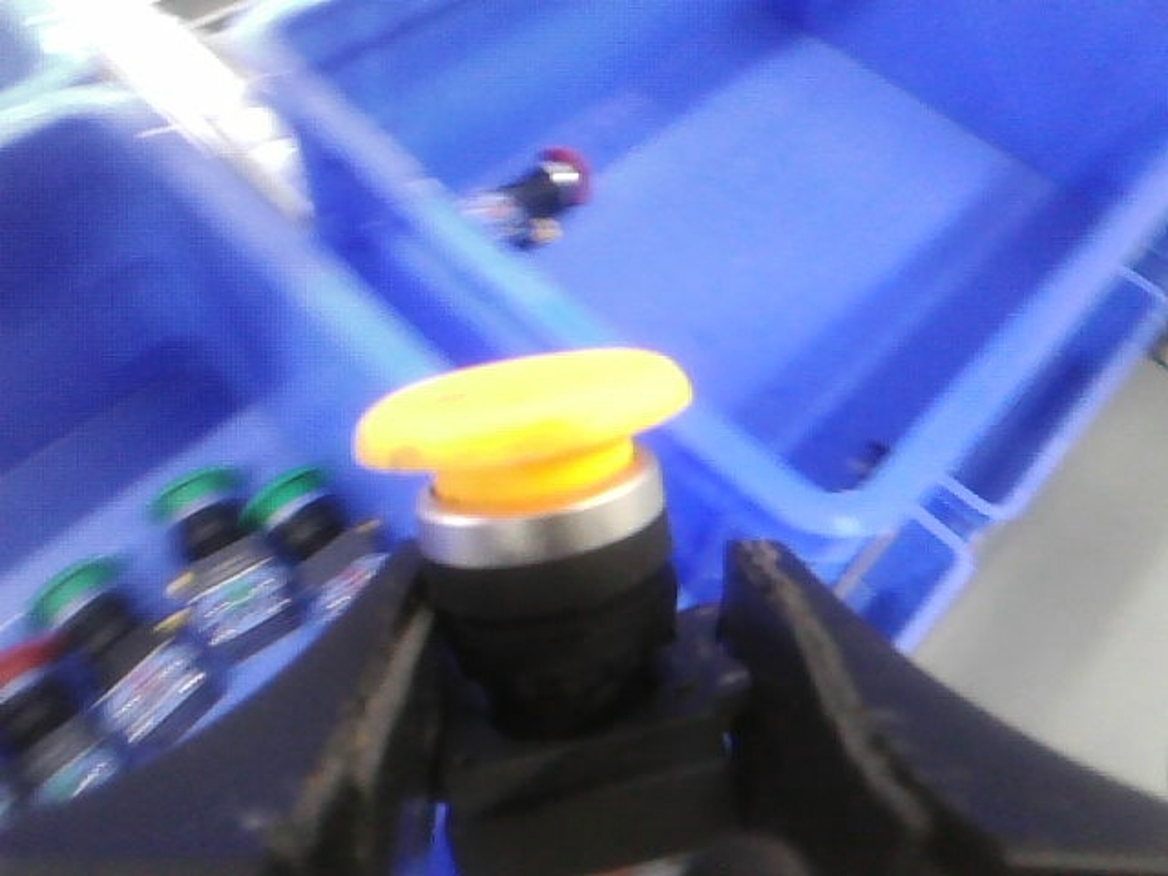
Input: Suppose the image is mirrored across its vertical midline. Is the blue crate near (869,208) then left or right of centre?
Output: left
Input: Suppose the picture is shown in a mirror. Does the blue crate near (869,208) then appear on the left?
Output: yes
